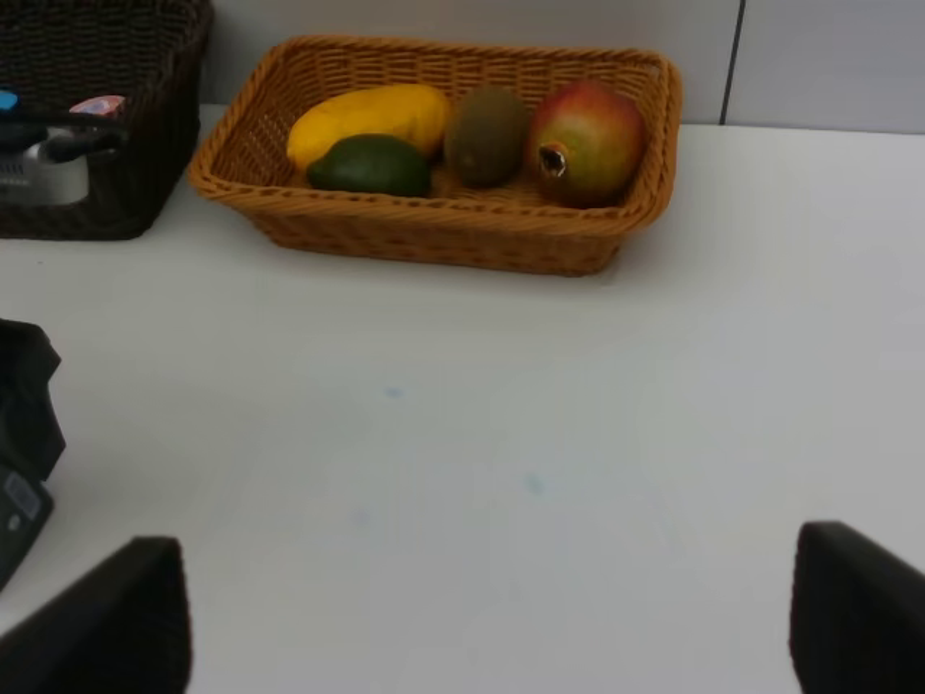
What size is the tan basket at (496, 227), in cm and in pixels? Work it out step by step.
True span ≈ 29.5 cm
Edge pixels: (204, 143), (673, 166)
Span in the image = sqrt((673 - 204)^2 + (166 - 143)^2) = 470 px
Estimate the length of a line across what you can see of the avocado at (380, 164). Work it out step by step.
True span ≈ 7.4 cm
Edge pixels: (318, 159), (429, 168)
Span in the image = sqrt((429 - 318)^2 + (168 - 159)^2) = 111 px
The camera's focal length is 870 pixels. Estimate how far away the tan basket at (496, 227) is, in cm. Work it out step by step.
Distance from the camera = focal length * true span / span in the image = 870 * 29.5 / 470 = 54.6 cm
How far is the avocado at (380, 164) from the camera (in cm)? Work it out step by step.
Distance from the camera = focal length * true span / span in the image = 870 * 7.4 / 111 = 58.0 cm
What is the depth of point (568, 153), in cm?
55.0
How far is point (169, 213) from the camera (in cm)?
64.0
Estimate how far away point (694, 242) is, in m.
0.571
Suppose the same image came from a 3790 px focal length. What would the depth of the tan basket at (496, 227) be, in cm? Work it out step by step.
Distance from the camera = focal length * true span / span in the image = 3790 * 29.5 / 470 = 237.9 cm
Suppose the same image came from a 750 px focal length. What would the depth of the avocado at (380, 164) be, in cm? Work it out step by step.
Distance from the camera = focal length * true span / span in the image = 750 * 7.4 / 111 = 50.0 cm
